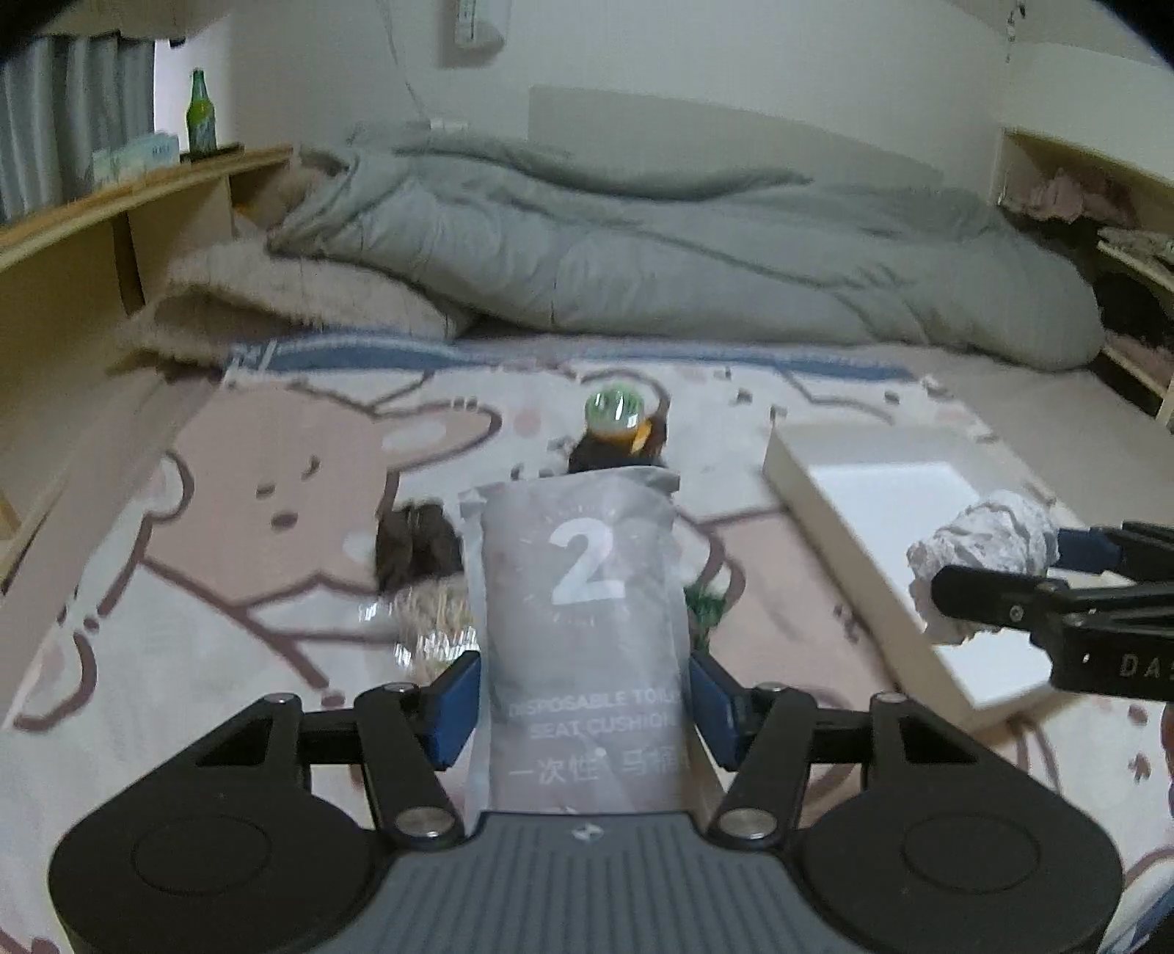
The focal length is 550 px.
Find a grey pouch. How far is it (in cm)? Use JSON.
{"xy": [577, 601], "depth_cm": 14.1}
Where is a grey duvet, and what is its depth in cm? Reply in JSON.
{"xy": [540, 240], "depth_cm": 72.6}
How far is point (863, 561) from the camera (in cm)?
35.5
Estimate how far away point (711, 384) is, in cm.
60.6
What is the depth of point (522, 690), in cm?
13.2
